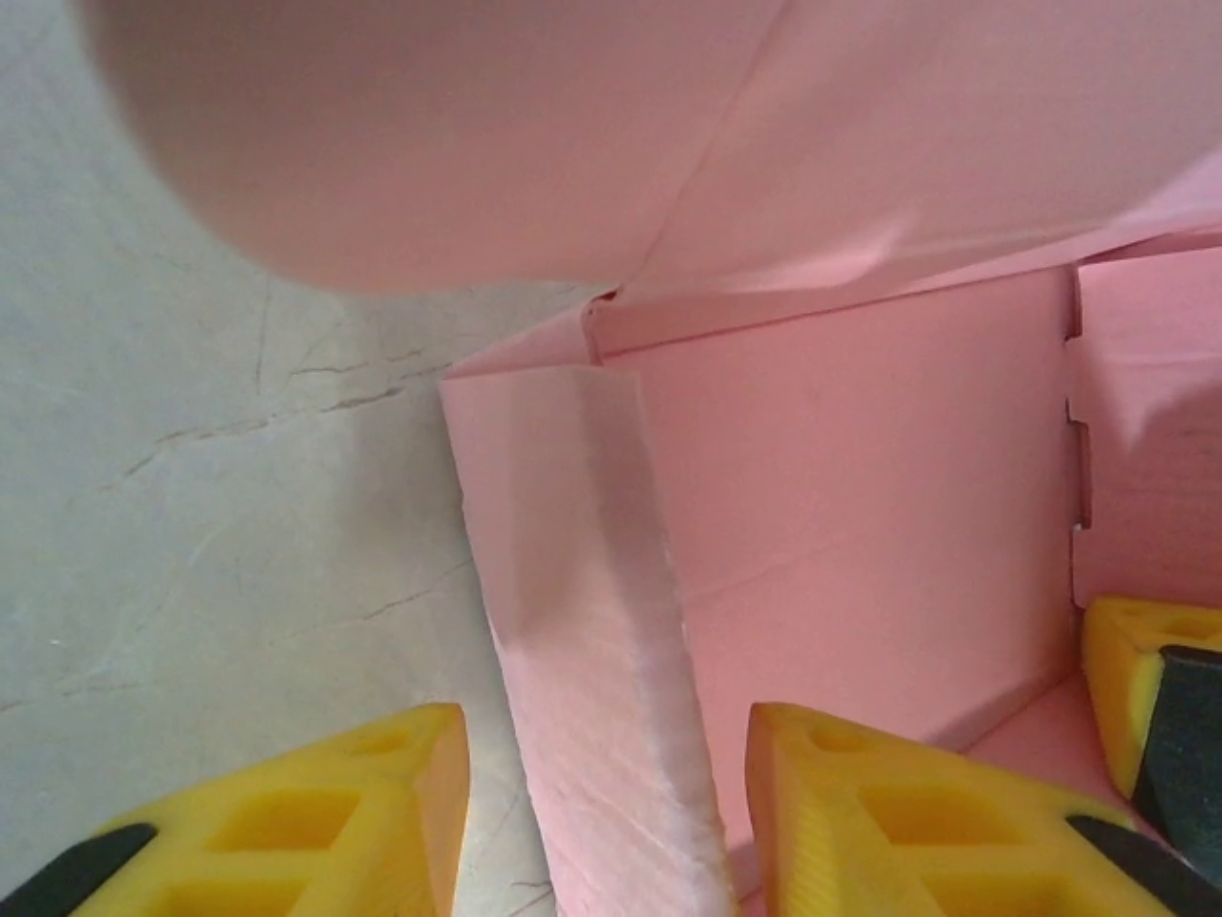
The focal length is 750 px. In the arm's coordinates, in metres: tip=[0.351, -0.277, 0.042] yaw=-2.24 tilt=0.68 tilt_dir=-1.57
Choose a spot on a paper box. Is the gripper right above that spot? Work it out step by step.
Paper box: at (879, 497)
Where the gripper would land: (606, 744)
Error right in the image ≈ 0.071 m
Error up in the image ≈ 0.025 m
Image right, in the arm's axes = (cos(yaw), sin(yaw)) = (cos(-2.24), sin(-2.24)) = (-0.620, -0.784)
Image up, in the arm's axes = (-sin(yaw), cos(yaw)) = (0.784, -0.620)
Move = error right · image right + error up · image up = 0.071 · (-0.620, -0.784) + 0.025 · (0.784, -0.620) = (-0.024, -0.071) m
Goal = tip + move = (0.351, -0.277) + (-0.024, -0.071) = (0.327, -0.348) m
Distance to move = √((-0.024)² + (-0.071)²) = 0.075 m
Lined up (within 0.02 m)? 0.075 ≥ 0.02, so no
